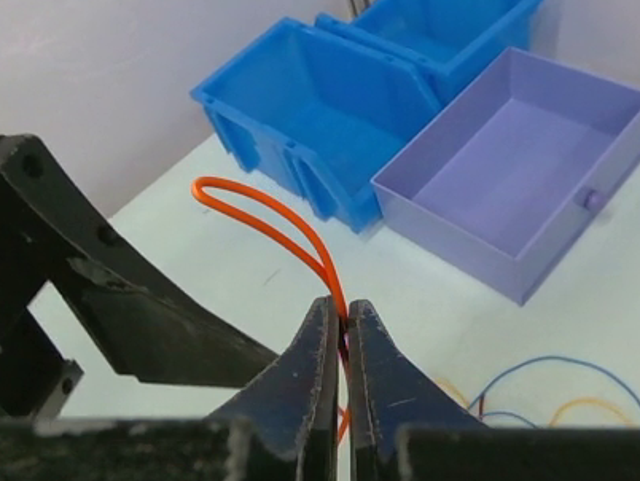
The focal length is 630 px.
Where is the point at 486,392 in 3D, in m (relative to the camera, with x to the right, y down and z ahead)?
(0.136, 0.124, 0.503)

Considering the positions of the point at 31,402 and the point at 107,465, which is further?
the point at 31,402

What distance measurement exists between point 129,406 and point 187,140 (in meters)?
0.386

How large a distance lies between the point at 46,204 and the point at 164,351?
0.065 metres

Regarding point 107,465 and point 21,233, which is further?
point 21,233

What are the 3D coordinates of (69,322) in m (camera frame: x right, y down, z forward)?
(-0.271, 0.089, 0.684)

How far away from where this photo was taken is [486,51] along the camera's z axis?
61.9 centimetres

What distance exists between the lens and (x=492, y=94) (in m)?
0.662

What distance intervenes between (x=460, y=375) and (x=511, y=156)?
250 mm

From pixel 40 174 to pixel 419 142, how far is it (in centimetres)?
45.1

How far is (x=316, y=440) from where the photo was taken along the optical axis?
70mm

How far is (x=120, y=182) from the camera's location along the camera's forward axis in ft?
2.663

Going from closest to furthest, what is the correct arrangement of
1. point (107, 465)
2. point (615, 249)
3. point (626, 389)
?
point (107, 465) → point (626, 389) → point (615, 249)

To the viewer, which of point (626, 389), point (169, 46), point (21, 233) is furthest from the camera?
point (169, 46)

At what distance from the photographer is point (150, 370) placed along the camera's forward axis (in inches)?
9.25

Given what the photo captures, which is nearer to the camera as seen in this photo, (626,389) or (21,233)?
(21,233)

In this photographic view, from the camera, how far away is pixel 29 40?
661 mm

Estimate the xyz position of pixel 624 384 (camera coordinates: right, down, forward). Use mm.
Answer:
(238, 113, 473)

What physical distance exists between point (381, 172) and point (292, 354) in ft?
1.615

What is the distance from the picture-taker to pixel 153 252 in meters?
0.715

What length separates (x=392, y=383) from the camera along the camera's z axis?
0.092m

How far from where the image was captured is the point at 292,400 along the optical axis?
86 millimetres

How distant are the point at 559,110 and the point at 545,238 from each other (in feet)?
0.693
